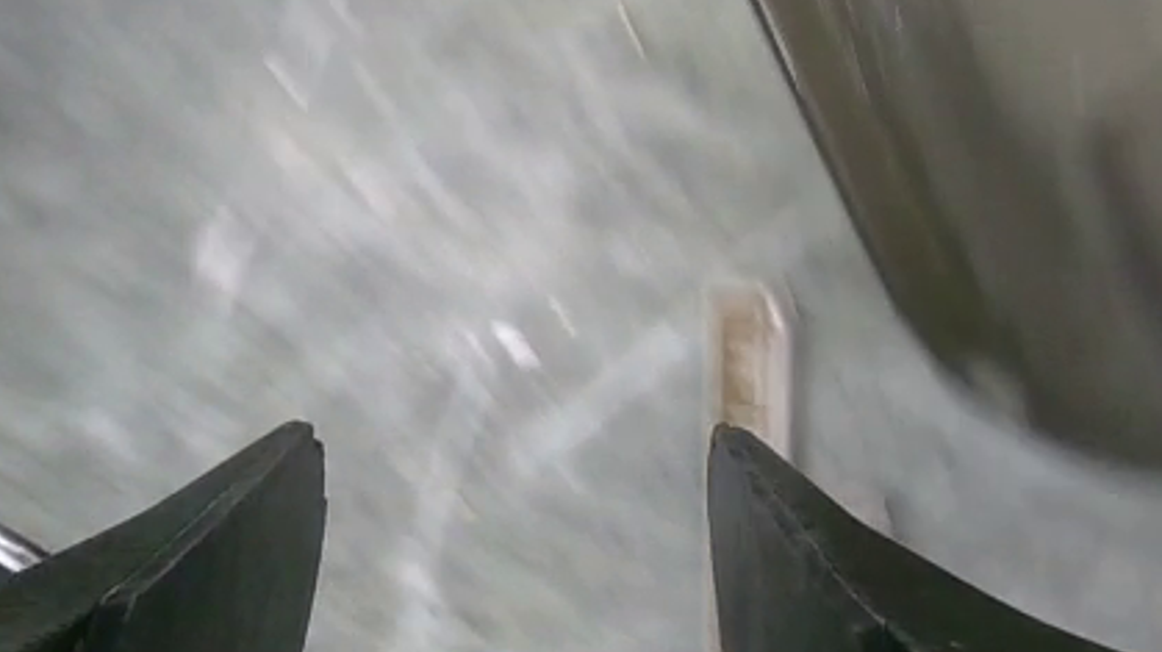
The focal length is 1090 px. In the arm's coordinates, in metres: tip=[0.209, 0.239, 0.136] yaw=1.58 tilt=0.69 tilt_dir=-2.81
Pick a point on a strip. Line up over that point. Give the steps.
Strip: pixel (752, 370)
Going straight down, the gripper lands at: (670, 266)
Error right in the image ≈ 0.022 m
Error up in the image ≈ -0.025 m
Image right, in the arm's axes = (cos(yaw), sin(yaw)) = (cos(1.58), sin(1.58)) = (-0.009, 1.000)
Image up, in the arm's axes = (-sin(yaw), cos(yaw)) = (-1.000, -0.009)
Move = error right * image right + error up * image up = 0.022 * (-0.009, 1.000) + (-0.025) * (-1.000, -0.009) = (0.025, 0.022) m
Goal = tip + move = (0.209, 0.239) + (0.025, 0.022) = (0.234, 0.261) m
Length of the move = sqrt(0.025^2 + 0.022^2) = 0.033 m
Lined up before moving (within 0.02 m)? 0.033 >= 0.02, so no
